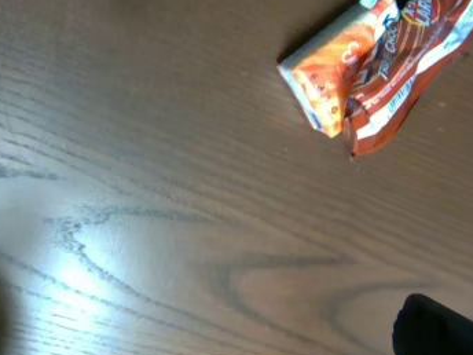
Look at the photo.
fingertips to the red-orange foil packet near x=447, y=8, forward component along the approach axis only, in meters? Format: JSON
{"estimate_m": 0.193}

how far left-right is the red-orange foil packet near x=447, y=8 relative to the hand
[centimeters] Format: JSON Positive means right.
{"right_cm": 15.2}

